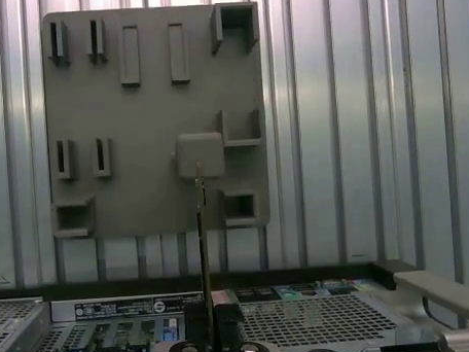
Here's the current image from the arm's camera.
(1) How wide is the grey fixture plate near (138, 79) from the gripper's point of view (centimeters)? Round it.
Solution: The grey fixture plate near (138, 79): about 20 cm.
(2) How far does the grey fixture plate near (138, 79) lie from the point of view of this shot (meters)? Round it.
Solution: Looks like 0.38 m.
